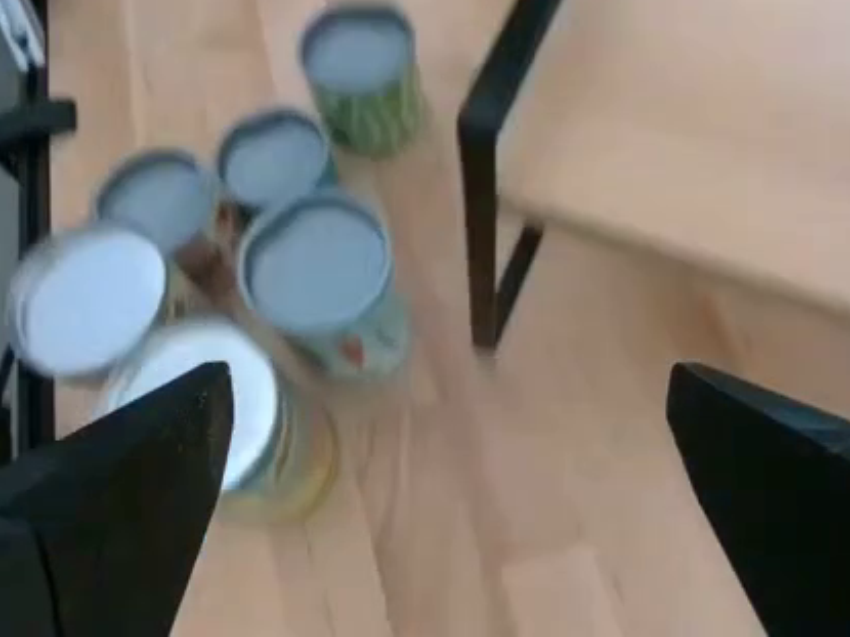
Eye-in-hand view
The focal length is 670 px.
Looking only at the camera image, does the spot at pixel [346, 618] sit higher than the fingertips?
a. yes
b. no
b
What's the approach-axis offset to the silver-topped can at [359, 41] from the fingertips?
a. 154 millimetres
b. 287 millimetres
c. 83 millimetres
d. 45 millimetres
b
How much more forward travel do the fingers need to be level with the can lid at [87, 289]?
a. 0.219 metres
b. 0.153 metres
b
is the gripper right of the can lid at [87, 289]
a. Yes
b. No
a
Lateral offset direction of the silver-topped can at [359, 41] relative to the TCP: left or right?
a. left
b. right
a
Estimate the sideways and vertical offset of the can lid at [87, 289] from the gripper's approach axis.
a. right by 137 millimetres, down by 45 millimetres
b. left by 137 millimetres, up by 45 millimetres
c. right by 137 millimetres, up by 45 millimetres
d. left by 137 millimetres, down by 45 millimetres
d
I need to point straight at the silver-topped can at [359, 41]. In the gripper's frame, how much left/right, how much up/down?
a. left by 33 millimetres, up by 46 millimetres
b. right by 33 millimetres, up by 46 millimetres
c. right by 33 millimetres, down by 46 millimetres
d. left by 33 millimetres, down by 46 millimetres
a
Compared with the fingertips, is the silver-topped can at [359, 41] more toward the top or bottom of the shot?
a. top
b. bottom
a
